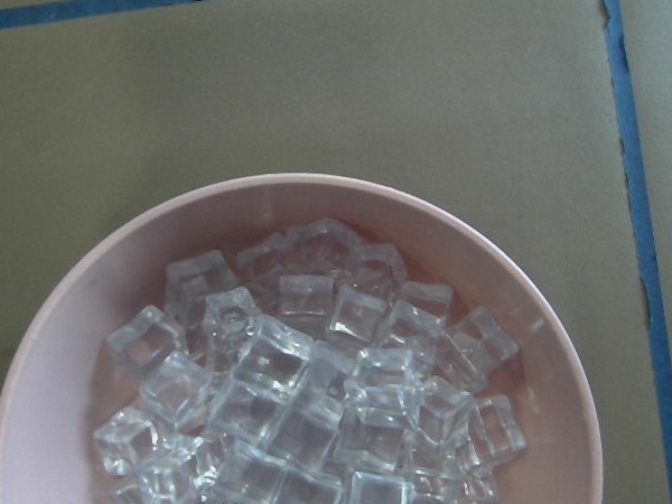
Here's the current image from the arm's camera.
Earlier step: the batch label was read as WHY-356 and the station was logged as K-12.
Q1. Depth order question: does pixel (526, 503) come after pixel (9, 353) going away from the camera? Yes or no?
A1. no

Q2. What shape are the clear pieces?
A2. Roughly cube-shaped

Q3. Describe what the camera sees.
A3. A pale pink bowl holds a pile of clear, ice-like cubes. It sits on a plain greyish-tan surface with strips of blue along the top left and the right side. The bottom of the bowl is cut off by the edge of the photo.

Q4. Which object, pixel (171, 44) or pixel (268, 425), has more distance to the camera?
A4. pixel (171, 44)

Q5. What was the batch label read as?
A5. WHY-356

Q6. What's the distance from my viewpoint to the heaped ice at (315, 402)?
A6. roughly 21 cm

Q7. Between pixel (268, 425) and the heaped ice at (315, 402), what's the distance?
A7. roughly 2 cm

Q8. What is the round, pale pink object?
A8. It is a bowl.

